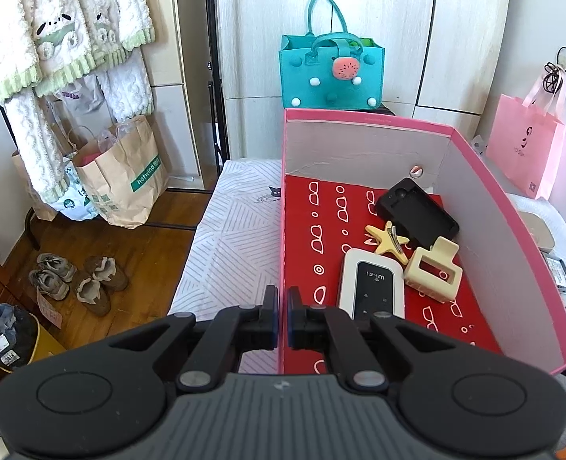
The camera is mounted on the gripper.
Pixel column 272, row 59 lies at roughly 863 mm from the camera.
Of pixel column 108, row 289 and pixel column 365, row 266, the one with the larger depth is pixel column 108, row 289.
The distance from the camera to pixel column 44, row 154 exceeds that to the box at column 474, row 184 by 323 mm.
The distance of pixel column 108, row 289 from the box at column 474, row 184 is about 1204 mm.
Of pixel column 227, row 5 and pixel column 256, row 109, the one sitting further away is pixel column 256, row 109.
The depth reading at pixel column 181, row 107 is 1073 mm.
